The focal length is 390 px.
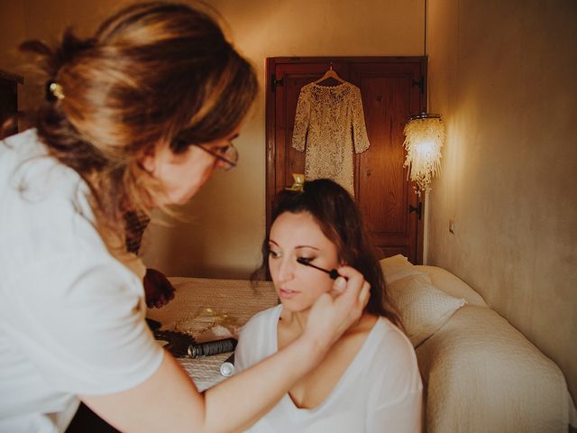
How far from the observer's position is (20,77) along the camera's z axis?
9.04ft

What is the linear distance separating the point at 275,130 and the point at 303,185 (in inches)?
102

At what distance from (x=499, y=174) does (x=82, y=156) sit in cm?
175

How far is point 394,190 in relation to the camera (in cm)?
376

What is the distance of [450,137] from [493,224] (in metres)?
0.97

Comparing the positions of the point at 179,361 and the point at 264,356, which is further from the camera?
the point at 179,361

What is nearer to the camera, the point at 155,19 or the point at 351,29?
the point at 155,19

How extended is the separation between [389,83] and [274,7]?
4.31 feet

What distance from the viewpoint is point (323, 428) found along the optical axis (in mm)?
1058

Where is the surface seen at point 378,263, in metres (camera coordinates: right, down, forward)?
(0.31, 0.17, 1.38)

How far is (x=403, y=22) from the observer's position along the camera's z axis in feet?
12.1

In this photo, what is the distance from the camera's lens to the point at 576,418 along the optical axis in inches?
46.6

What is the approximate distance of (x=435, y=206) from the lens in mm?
3166

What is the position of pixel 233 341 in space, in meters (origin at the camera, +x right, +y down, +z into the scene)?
(-0.26, 0.59, 1.87)

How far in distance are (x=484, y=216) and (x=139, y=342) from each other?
186 cm

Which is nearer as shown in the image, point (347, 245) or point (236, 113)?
point (236, 113)

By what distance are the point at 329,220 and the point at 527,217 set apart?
0.82 meters

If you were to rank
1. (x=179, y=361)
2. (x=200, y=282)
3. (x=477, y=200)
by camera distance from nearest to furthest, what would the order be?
(x=179, y=361)
(x=477, y=200)
(x=200, y=282)

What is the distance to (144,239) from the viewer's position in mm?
1188

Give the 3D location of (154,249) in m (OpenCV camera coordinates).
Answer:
(-1.42, 0.35, 4.18)

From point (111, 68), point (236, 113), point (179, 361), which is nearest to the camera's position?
point (111, 68)

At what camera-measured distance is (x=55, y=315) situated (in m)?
0.53

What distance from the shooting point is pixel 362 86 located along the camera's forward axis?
373 centimetres
